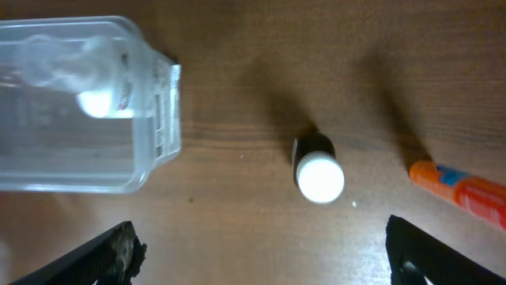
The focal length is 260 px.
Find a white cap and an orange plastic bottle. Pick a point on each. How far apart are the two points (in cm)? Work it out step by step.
White cap: pixel (320, 175), depth ≈ 16.4 cm
Orange plastic bottle: pixel (478, 195), depth ≈ 17.0 cm
Difference in the image plane ≈ 10.9 cm
Depth difference = 17.0 - 16.4 = 0.6 cm
Distance = sqrt(difference in the image plane^2 + depth difference^2) = sqrt(10.9^2 + 0.6^2) = 10.9 cm
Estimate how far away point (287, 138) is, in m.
0.276
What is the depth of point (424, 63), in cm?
25.0
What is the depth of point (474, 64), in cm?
24.4
